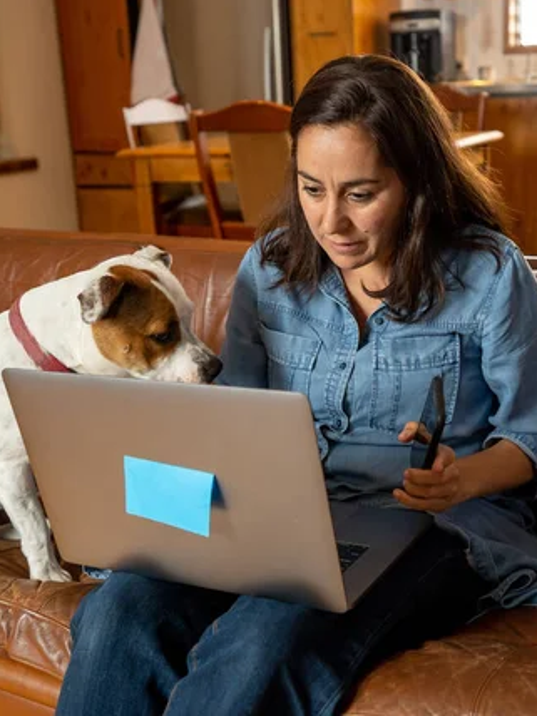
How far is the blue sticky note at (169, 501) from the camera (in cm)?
116.8
